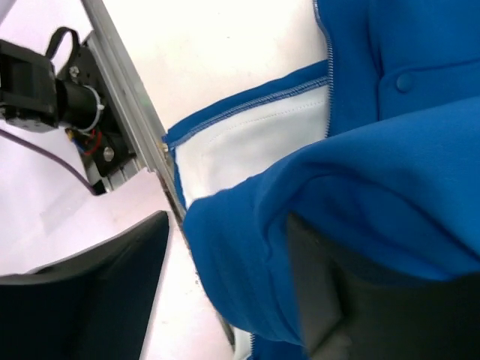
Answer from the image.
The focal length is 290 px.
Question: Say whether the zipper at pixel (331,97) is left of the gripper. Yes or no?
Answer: no

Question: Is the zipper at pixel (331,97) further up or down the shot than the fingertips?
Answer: up

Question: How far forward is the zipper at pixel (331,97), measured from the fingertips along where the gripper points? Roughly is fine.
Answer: roughly 0.13 m

